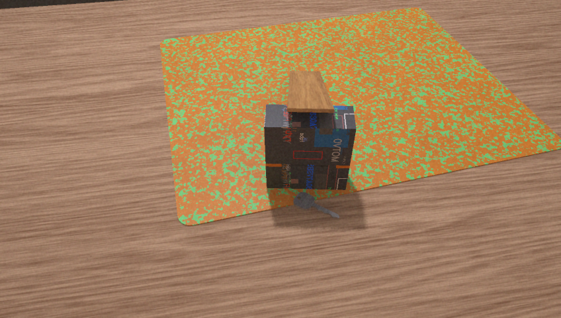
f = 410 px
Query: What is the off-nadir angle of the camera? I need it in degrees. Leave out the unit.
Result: 44
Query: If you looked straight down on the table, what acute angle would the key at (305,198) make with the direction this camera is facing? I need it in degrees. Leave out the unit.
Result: 58
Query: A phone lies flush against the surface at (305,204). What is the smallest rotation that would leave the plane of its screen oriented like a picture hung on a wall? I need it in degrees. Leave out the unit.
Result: 89
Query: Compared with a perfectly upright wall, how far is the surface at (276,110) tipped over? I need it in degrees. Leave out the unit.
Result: 90
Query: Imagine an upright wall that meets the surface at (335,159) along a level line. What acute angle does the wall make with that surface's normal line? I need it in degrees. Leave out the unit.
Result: 90
